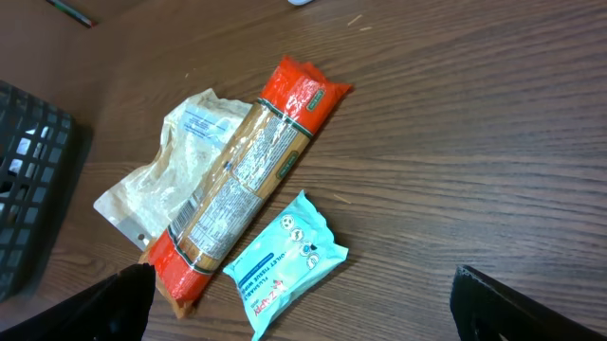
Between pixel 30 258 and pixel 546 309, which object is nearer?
pixel 546 309

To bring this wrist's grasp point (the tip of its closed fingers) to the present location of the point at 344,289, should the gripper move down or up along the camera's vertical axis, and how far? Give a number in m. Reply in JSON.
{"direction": "down", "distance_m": 0.071}

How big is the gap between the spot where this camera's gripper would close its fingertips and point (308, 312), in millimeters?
208

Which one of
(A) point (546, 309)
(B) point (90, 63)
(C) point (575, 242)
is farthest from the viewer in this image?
(B) point (90, 63)

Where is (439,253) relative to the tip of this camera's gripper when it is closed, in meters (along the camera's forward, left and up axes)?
(0.145, -0.109, -0.031)

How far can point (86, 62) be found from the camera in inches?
29.92

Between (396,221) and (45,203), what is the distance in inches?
24.55

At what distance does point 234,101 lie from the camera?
41.2 cm

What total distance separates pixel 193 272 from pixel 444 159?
0.887 ft

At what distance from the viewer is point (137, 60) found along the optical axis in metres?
0.615

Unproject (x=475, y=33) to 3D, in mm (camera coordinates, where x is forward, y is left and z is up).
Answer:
(277, -159, 123)

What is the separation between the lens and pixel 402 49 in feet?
1.017

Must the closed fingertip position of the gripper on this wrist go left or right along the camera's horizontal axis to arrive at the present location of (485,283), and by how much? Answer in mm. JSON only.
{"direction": "right", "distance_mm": 47}

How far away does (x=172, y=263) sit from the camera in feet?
1.121

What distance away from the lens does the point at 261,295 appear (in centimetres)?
27.6

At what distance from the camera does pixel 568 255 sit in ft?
0.658

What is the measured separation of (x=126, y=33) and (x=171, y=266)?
1.938 feet

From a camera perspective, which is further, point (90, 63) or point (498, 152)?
point (90, 63)

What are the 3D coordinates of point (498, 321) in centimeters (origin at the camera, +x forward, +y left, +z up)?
(7.3, -4.7, -3.7)

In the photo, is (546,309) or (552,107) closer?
(546,309)

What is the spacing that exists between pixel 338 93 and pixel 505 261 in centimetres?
20.9

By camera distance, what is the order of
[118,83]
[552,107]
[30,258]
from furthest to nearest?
1. [118,83]
2. [30,258]
3. [552,107]

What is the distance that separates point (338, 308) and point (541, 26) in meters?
0.291

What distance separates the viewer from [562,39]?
0.786 feet

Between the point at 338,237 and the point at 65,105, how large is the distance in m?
0.796

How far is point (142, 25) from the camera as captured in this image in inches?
25.70

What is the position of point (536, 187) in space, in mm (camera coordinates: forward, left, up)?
(220, -170, -13)
